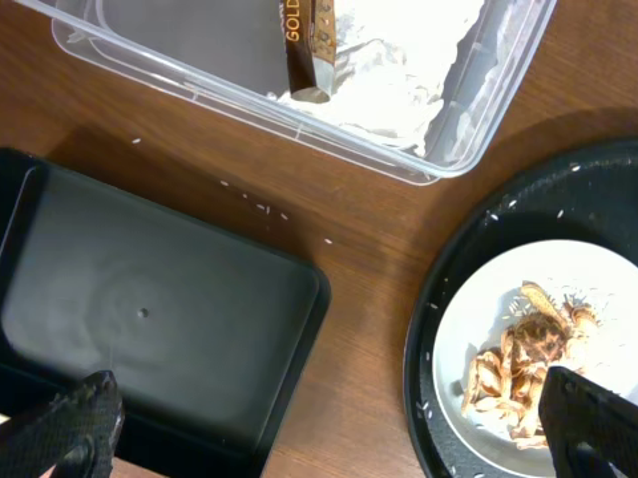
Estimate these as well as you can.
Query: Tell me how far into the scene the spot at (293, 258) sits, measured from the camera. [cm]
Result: 32.8 cm.
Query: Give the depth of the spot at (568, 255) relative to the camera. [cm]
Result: 32.5 cm.
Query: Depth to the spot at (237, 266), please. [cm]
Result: 34.8 cm.
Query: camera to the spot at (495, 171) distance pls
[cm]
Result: 33.8 cm.
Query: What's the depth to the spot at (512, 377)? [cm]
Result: 32.8 cm.
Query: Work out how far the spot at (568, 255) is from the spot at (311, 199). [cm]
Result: 20.4 cm.
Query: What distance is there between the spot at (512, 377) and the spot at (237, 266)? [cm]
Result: 23.2 cm.
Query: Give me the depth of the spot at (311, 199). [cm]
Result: 34.6 cm.
